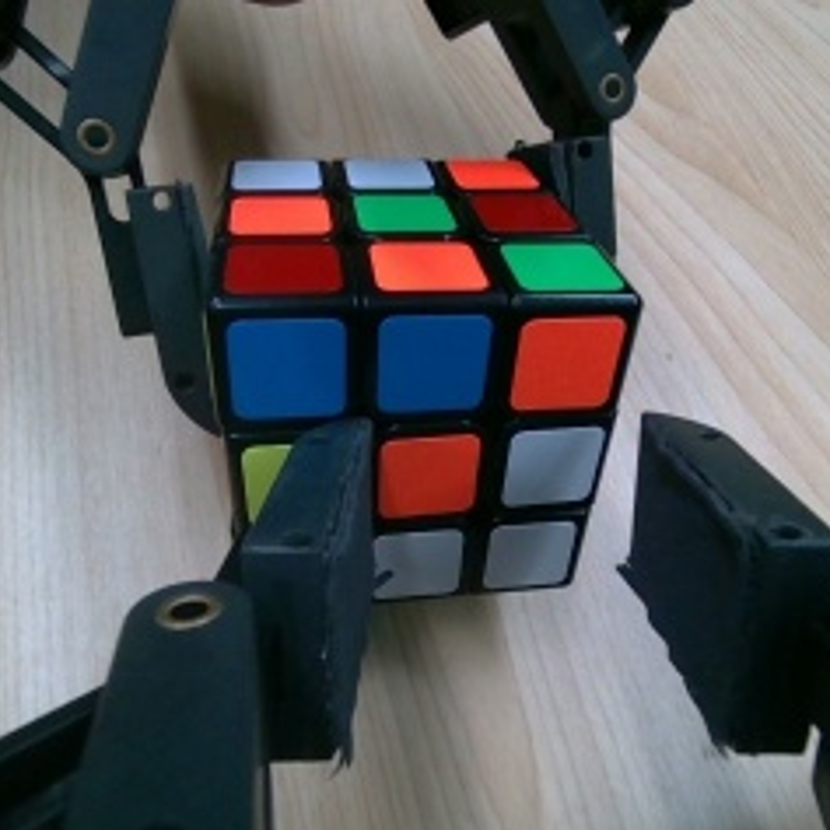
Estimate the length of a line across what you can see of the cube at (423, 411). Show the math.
Actual size: about 6.9 cm
Opposite edges: (423, 162), (423, 597)
Apparent size = 597 - 162 = 435 px
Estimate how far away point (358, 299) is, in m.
0.081
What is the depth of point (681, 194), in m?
0.233
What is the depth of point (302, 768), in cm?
12.9
